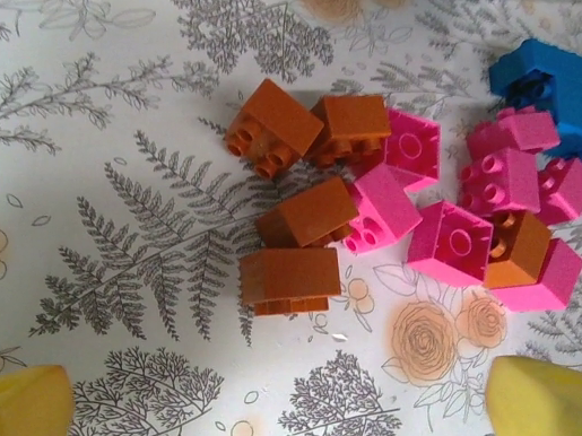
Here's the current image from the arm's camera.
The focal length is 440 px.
Query: Estimate how far the pink brick seen at (450, 246) sits to the left or right of the gripper tips. Answer in a sentence.
Result: Measured sideways from the fingers, the position of the pink brick seen at (450, 246) is 8.3 centimetres right.
Query: What's the along-axis gap between the gripper tips and the pink brick seen at (450, 246)? Answer in a sentence.
Result: The along-axis distance from the fingertips to the pink brick seen at (450, 246) works out to 11.1 centimetres.
Query: camera view, up or down, to get the fingers pointed at the orange-brown brick seen at (274, 130)
Answer in a sentence.
Result: Seen from the hand camera, aiming at the orange-brown brick seen at (274, 130) calls for a shift up.
Query: Could you tell me how far to the left or right the magenta brick seen at (387, 218) is from the fingers? Answer in a sentence.
Result: The sideways correction needed to align the end effector with the magenta brick seen at (387, 218) is 4.7 centimetres right.
Query: How far must I push the gripper forward so the fingertips line up with the orange-brown brick seen at (274, 130)? Answer in a sentence.
Result: The approach-axis offset between the TCP and the orange-brown brick seen at (274, 130) is 10.6 centimetres.
Query: What distance along the pointing axis separates the jaws from the magenta brick seen at (387, 218)? Answer in a sentence.
Result: Ignoring sideways offset, the magenta brick seen at (387, 218) is ahead of the fingertips along the gripper's pointing direction by 9.9 centimetres.
